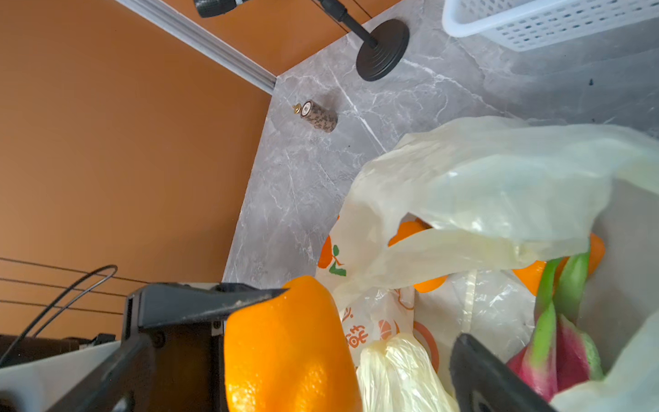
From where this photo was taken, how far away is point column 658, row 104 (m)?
0.293 m
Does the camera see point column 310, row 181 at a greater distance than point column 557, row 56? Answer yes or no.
yes
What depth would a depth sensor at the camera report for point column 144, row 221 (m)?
0.729 m
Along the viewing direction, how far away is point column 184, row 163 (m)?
0.790 m
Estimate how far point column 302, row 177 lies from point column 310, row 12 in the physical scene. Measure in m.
0.358 m
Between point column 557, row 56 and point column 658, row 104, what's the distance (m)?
0.106 m
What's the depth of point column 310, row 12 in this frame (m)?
0.667 m
